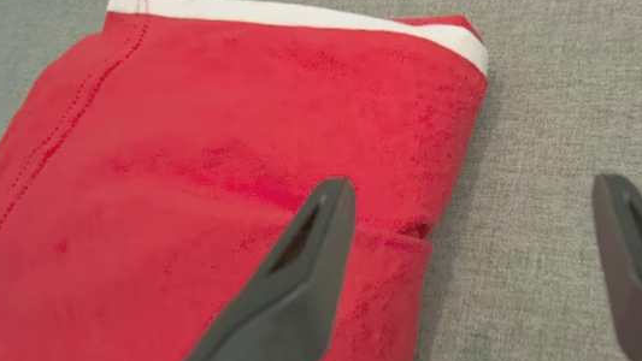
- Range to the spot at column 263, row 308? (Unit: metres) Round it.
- 0.08 m
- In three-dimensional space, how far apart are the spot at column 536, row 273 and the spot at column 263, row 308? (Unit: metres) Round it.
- 0.11 m
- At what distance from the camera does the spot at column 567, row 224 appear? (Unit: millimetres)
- 168 mm
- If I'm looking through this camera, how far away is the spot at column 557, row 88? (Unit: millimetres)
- 191 mm
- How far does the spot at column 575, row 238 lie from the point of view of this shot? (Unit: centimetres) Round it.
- 16 cm
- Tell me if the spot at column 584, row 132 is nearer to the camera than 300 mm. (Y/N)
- Y
